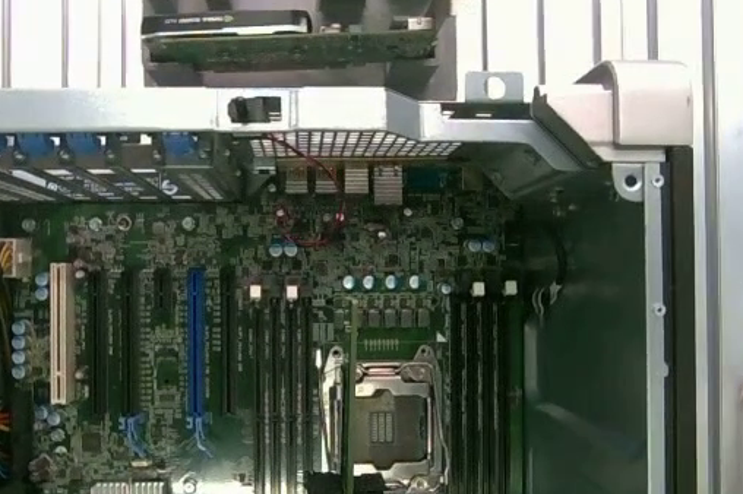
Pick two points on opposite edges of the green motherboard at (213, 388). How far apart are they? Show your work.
Physical size ~ 30.8 cm
Edges: (35, 404), (521, 363)
Size in the image = sqrt((521 - 35)**2 + (404 - 363)**2) = 488 px
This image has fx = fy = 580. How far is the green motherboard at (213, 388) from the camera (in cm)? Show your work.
Distance from the camera = focal length * physical size / size in the image = 580 * 30.8 / 488 = 36.6 cm
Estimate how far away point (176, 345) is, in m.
0.363
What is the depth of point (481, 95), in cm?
23.4
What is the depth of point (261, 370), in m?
0.363
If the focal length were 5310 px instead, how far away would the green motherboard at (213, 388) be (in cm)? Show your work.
Distance from the camera = focal length * physical size / size in the image = 5310 * 30.8 / 488 = 335.1 cm
